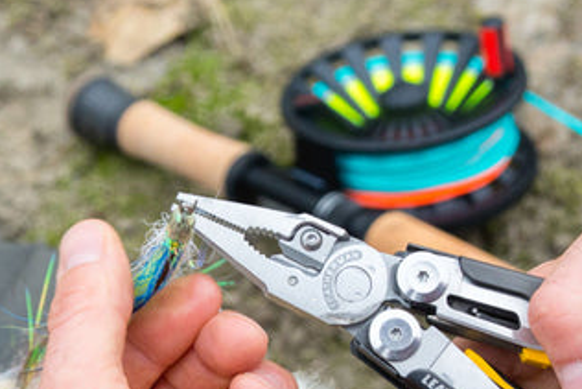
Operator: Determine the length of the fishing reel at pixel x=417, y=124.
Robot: Around 0.118 m long.
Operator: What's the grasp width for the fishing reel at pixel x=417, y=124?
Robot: roughly 0.084 m
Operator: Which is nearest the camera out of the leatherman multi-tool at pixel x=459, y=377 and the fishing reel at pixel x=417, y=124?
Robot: The leatherman multi-tool, by the look of it.
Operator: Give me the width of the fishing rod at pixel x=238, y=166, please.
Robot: About 0.026 m.
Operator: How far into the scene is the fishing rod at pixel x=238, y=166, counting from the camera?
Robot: I'd estimate 0.748 m.
